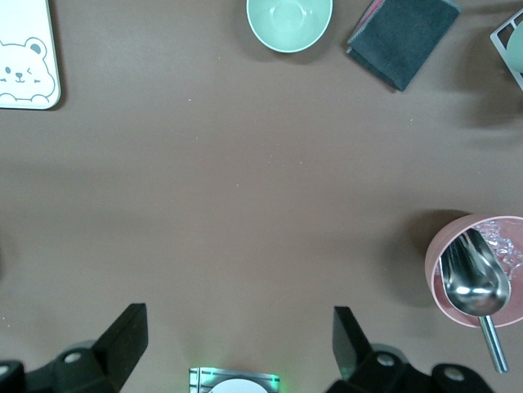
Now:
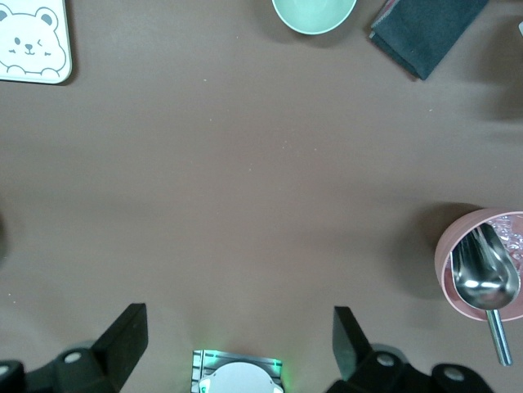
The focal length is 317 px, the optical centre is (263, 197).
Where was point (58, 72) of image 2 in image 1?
[47, 98]
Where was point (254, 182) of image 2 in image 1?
[242, 197]
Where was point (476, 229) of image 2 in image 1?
[464, 235]
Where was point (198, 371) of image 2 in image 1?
[195, 389]
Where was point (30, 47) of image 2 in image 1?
[20, 75]
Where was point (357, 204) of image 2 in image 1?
[345, 214]
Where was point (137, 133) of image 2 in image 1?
[126, 153]
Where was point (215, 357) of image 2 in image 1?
[212, 374]
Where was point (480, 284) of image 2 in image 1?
[471, 290]
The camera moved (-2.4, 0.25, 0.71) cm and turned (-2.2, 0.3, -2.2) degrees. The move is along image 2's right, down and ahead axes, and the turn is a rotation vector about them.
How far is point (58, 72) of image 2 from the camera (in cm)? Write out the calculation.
In image 1: (47, 98)
Lens distortion: small
With the camera's turn undone = (47, 98) rotated by (2.2, -0.3, 2.2) degrees = (46, 76)
Disparity in x = 46 - 58 = -12 px
Pixels from centre = 46 - 263 = -217 px
Depth = (focal length * move right - pixels from centre * move ahead) / disparity = (317 * (-2.4) - (-217) * 0.71) / (-12) = (-760.8 - (-154.07)) / (-12) = -606.73 / (-12) = 50.6 cm
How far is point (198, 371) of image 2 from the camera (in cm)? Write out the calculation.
In image 1: (195, 389)
Lens distortion: small
With the camera's turn undone = (195, 389) rotated by (2.2, -0.3, 2.2) degrees = (188, 370)
Disparity in x = 188 - 198 = -10 px
Pixels from centre = 188 - 263 = -75 px
Depth = (focal length * move right - pixels from centre * move ahead) / disparity = (317 * (-2.4) - (-75) * 0.71) / (-10) = (-760.8 - (-53.25)) / (-10) = -707.55 / (-10) = 70.8 cm
